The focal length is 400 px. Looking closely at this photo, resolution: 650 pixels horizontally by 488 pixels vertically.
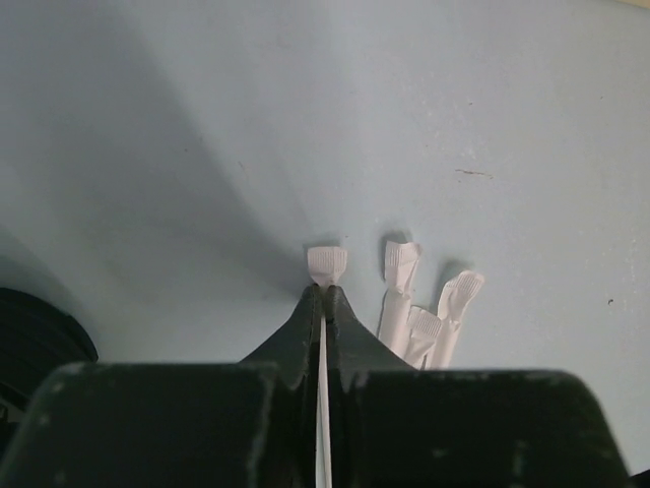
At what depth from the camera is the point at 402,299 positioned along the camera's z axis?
15.5 cm

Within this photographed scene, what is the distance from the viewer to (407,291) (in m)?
0.154

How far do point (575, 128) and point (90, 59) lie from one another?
15.2 cm

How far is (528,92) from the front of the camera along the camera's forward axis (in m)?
0.126

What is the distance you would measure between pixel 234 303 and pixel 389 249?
0.203ft

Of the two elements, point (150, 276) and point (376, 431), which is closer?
point (376, 431)

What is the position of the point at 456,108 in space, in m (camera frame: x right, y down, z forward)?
(0.040, -0.042, 0.125)

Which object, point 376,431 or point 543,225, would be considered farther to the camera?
point 543,225

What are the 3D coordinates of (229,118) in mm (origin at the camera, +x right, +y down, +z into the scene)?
(-30, -36, 117)

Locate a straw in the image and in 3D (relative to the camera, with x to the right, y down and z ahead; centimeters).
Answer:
(327, 264), at (-0.1, 0.9, 14.2)

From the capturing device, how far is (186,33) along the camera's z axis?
4.14 inches

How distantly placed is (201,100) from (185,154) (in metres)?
0.017

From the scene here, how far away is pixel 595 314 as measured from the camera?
179 millimetres

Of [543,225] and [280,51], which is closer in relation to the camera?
[280,51]

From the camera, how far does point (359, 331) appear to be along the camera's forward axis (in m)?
0.096

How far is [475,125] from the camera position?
0.129 m

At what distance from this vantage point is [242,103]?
0.115 m

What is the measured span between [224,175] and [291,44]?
44mm
